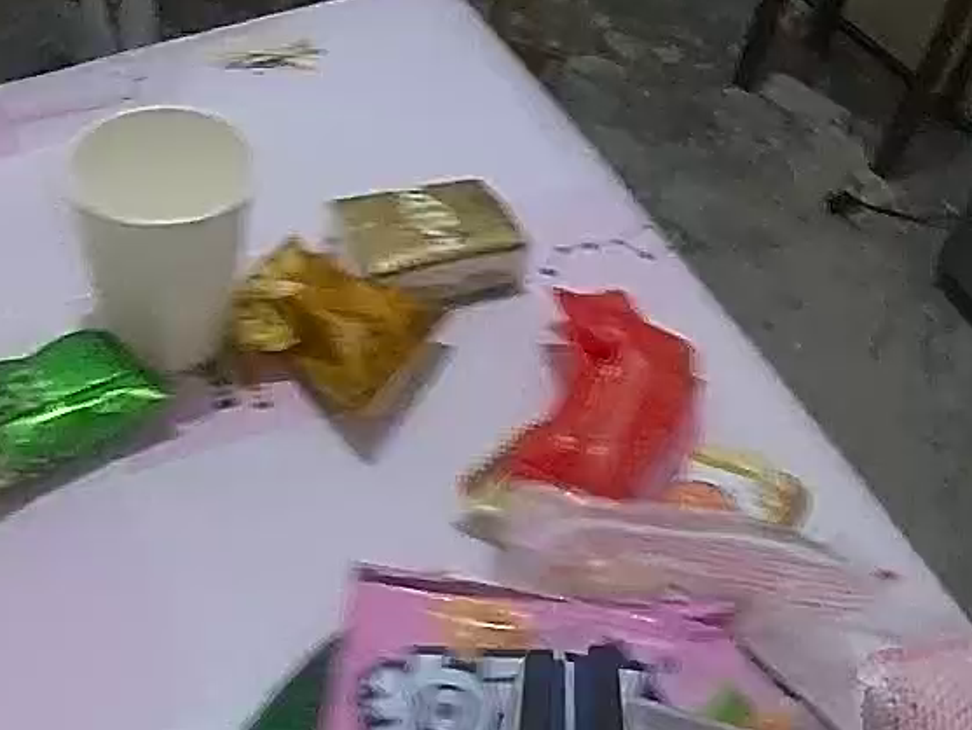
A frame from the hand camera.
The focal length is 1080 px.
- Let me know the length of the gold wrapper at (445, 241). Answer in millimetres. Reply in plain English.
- I'd guess 76mm.
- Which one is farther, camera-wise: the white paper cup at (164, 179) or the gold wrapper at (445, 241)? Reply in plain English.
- The gold wrapper, it's more distant.
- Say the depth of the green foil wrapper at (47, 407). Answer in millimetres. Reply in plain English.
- It's about 339mm away.
